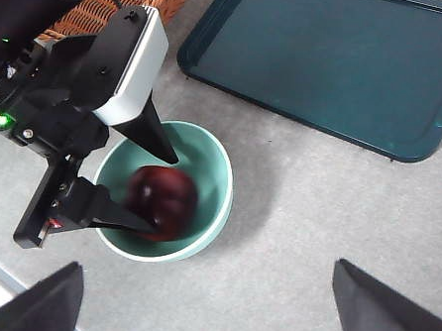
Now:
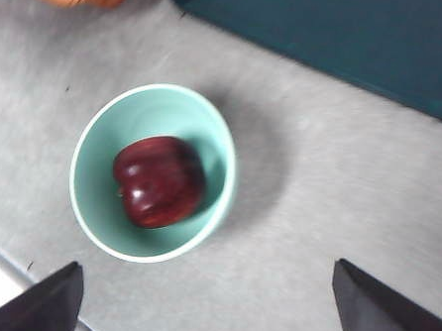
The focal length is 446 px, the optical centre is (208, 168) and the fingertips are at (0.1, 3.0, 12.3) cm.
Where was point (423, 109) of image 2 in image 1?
[380, 150]
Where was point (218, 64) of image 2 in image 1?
[216, 115]
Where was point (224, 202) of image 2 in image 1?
[219, 219]
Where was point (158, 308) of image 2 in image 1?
[156, 318]
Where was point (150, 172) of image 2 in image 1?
[157, 191]
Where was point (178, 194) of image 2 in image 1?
[181, 208]
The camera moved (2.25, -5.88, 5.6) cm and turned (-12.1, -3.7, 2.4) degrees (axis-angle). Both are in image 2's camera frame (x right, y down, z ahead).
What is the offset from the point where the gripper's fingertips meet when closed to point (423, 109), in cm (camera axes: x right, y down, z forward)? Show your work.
Same point in image 1: (380, 150)
Lens distortion: small
Without the rotation = (380, 150) rotated by (12.1, 3.7, -2.4) degrees = (418, 43)
Disparity in y = 43 − 109 = -66 px
Pixels from centre = 43 − 168 = -125 px
Depth = (focal length × move down − pixels from centre × move ahead) / disparity = (446 × (-5.88) − (-125) × 5.6) / (-66) = (-2622.48 − (-700)) / (-66) = -1922.48 / (-66) = 29.1 cm
Right of the camera = (x − centre x) × depth / focal length = (423 − 208) × 29.1 / 446 = 14.0 cm
Down from the camera = (y − centre y) × depth / focal length = (109 − 168) × 29.1 / 446 = -3.8 cm
From the fingertips = (right, down, depth) − fingertips = (14.0, -3.8, 29.1) − (0.1, 3.0, 12.3) = (13.9, -6.8, 16.8) cm
Between the fingers? no
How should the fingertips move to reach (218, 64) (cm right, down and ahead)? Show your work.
Same point in image 1: (216, 115)
Lens distortion: small
Without the rotation = (216, 115) rotated by (12.1, 3.7, -2.4) degrees = (242, 14)
Disparity in y = 14 − 64 = -50 px
Pixels from centre = 14 − 168 = -154 px
Depth = (focal length × move down − pixels from centre × move ahead) / disparity = (446 × (-5.88) − (-154) × 5.6) / (-50) = (-2622.48 − (-862.4)) / (-50) = -1760.08 / (-50) = 35.2 cm
Right of the camera = (x − centre x) × depth / focal length = (218 − 208) × 35.2 / 446 = 0.8 cm
Down from the camera = (y − centre y) × depth / focal length = (64 − 168) × 35.2 / 446 = -8.2 cm
From the fingertips = (right, down, depth) − fingertips = (0.8, -8.2, 35.2) − (0.1, 3.0, 12.3) = (0.7, -11.2, 22.9) cm
Between the fingers? no
